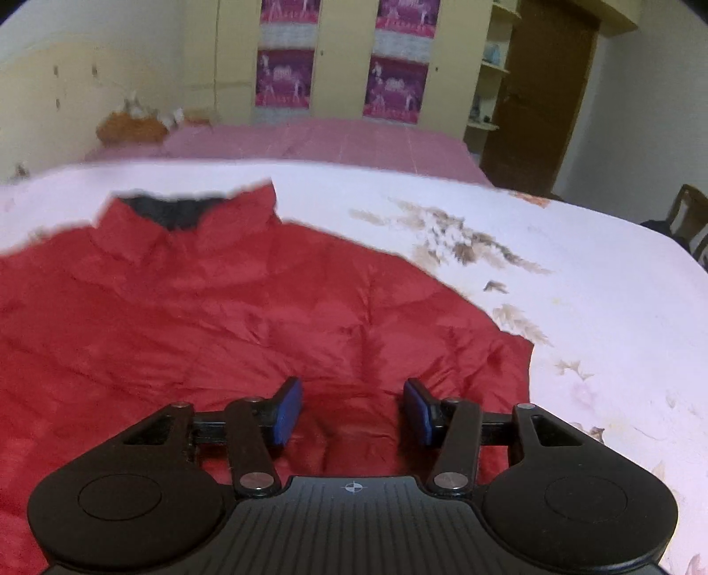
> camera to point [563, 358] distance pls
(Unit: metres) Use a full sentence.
The camera is separated from point [563, 358] by 0.210 m.
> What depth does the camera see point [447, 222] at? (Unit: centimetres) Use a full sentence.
Seen from the camera, point [447, 222] lies at a depth of 33.8 cm.
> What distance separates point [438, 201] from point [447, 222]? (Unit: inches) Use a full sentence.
Point [447, 222] lies at a distance from point [438, 201] of about 2.0 in.
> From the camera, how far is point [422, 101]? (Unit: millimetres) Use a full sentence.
Relative to the camera, point [422, 101] sits at a depth of 1877 mm.
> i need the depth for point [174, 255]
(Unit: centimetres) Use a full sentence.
The distance between the lens and point [174, 255] is 22.5 cm.
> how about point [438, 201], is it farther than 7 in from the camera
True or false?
true
